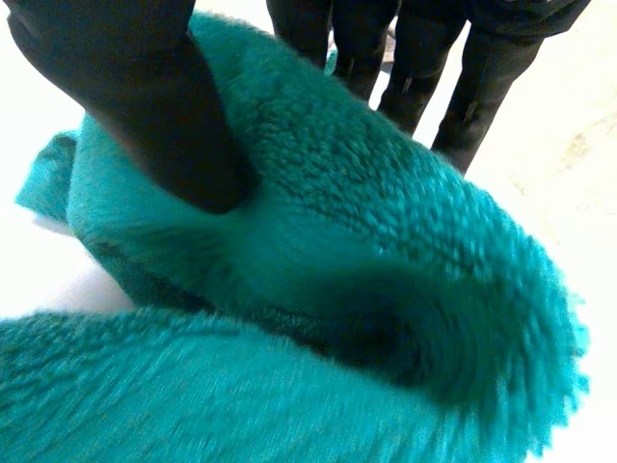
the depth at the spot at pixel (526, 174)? The camera sees the spot at pixel (526, 174) at a depth of 64.9 cm.
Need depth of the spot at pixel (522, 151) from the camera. The spot at pixel (522, 151) lies at roughly 65.3 cm from the camera.
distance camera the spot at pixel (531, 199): From the lens, the spot at pixel (531, 199) is about 64.4 cm away.
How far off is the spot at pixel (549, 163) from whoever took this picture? Relative to the camera, the spot at pixel (549, 163) sits at a depth of 62.5 cm.
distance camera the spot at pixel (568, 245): The camera depth at the spot at pixel (568, 245) is 60.9 cm.
